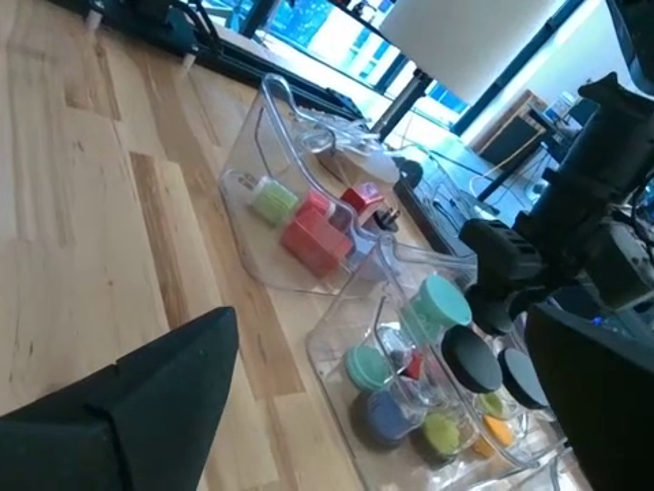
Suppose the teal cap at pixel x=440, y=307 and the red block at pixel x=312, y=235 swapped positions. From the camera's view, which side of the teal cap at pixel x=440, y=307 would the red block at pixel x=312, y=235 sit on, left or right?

right

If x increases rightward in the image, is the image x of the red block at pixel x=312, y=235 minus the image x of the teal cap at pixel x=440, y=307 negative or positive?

negative

